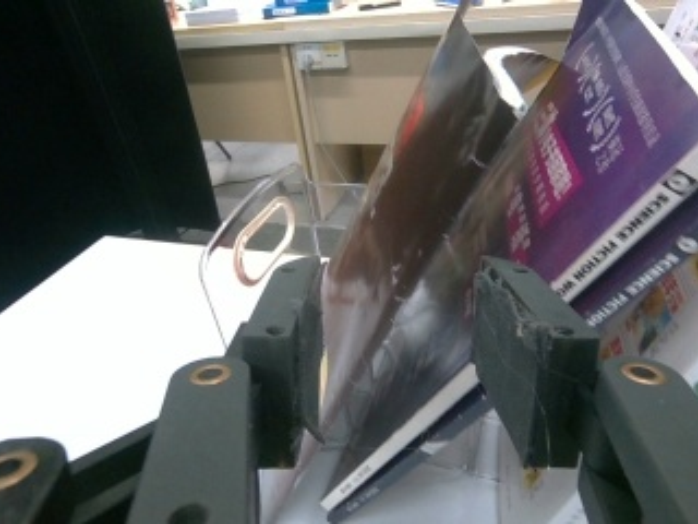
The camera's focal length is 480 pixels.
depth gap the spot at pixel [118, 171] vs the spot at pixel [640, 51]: 53.7 in
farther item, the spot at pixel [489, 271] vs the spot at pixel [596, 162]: the spot at pixel [596, 162]
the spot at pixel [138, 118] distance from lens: 56.0 in
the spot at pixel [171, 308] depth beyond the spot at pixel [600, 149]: 12.7 in
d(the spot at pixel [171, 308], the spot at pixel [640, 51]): 17.2 in
